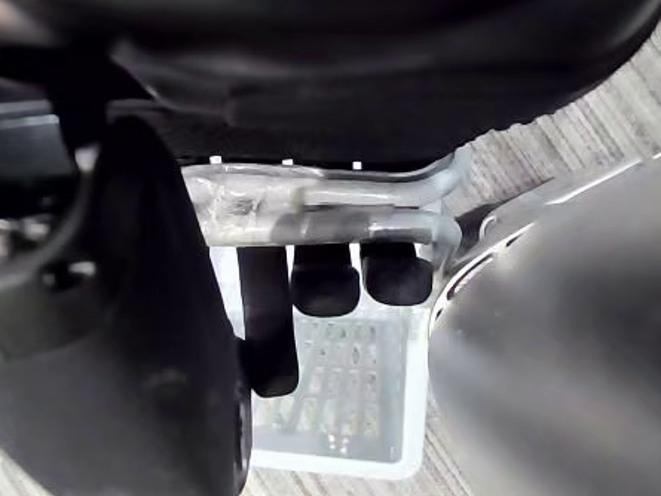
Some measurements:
**Question:** If I'm looking through this camera, how far away is the point at x=137, y=352? [mm] Format: JSON
**Answer:** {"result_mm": 62}

**Question:** If I'm looking through this camera, how far away is the point at x=479, y=174? [mm] Format: JSON
**Answer:** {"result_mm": 623}

**Question:** If I'm looking through this camera, how far away is the point at x=370, y=167? [mm] Format: JSON
**Answer:** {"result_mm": 97}

**Question:** If I'm looking through this camera, how far away is the point at x=257, y=217? [mm] Format: JSON
**Answer:** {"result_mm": 104}

**Question:** If I'm looking through this camera, how far away is the point at x=302, y=152? [mm] Format: JSON
**Answer:** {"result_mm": 73}

